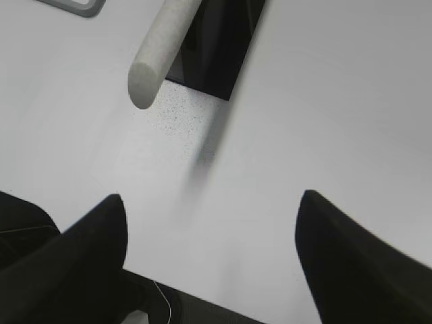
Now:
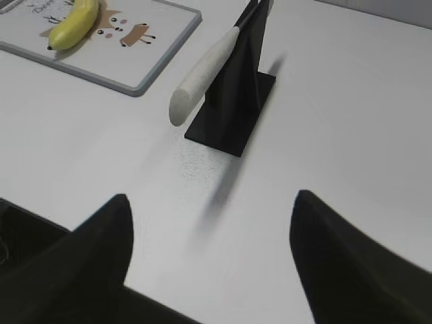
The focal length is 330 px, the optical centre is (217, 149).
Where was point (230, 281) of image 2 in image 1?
[221, 249]
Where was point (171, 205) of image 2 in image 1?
[151, 167]
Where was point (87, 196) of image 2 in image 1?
[50, 162]
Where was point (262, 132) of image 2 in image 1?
[255, 64]
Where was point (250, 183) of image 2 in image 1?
[241, 134]
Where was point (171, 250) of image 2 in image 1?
[156, 219]
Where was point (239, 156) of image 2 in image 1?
[228, 99]
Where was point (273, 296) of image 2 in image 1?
[266, 262]
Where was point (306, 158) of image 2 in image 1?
[307, 97]
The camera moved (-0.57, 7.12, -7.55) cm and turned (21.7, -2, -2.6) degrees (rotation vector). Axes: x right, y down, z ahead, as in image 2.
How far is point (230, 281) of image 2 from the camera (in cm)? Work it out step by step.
Same point in image 1: (221, 249)
Lens distortion: small
Corrected for the turn = (221, 249) rotated by (-21.7, 2, 2.6) degrees = (226, 413)
Parallax in y = 413 − 281 = 132 px
Pixels from centre = 413 − 149 = 264 px
Depth = (focal length × move down − pixels from centre × move ahead) / parallax = (330 × 7.12 − 264 × (-7.55)) / 132 = (2349.6 − (-1993.2)) / 132 = 4342.8 / 132 = 32.9 cm
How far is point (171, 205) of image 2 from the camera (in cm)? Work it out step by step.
Same point in image 1: (151, 167)
Lens distortion: small
Corrected for the turn = (151, 167) rotated by (-21.7, 2, 2.6) degrees = (153, 298)
Parallax in y = 298 − 205 = 93 px
Pixels from centre = 298 − 149 = 149 px
Depth = (focal length × move down − pixels from centre × move ahead) / parallax = (330 × 7.12 − 149 × (-7.55)) / 93 = (2349.6 − (-1124.95)) / 93 = 3474.55 / 93 = 37.4 cm
